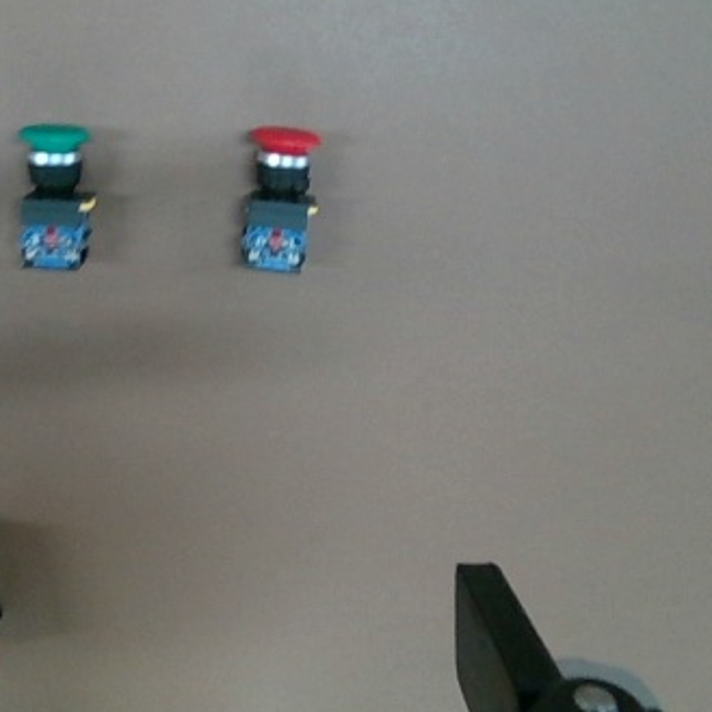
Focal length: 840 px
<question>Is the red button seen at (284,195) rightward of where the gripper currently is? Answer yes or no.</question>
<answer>yes</answer>
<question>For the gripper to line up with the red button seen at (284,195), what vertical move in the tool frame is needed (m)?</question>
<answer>0.07 m up</answer>
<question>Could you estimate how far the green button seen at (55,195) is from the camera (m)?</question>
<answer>about 0.47 m</answer>
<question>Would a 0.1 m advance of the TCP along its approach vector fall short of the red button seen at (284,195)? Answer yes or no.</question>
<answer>yes</answer>
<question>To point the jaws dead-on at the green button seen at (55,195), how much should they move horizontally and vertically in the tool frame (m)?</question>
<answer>0.10 m to the left, 0.07 m up</answer>
